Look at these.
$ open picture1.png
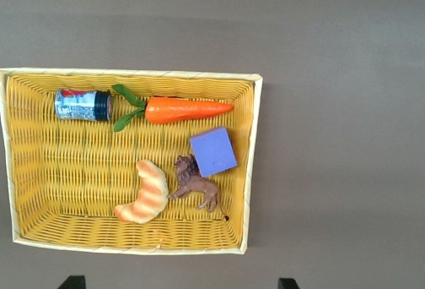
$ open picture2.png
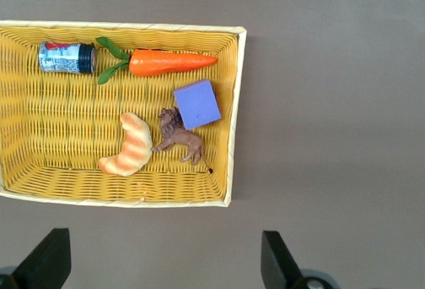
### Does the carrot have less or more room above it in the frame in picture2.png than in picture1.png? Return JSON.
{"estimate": "less"}

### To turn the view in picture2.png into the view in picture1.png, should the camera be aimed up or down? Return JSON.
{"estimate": "up"}

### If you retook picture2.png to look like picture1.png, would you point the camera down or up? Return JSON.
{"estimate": "up"}

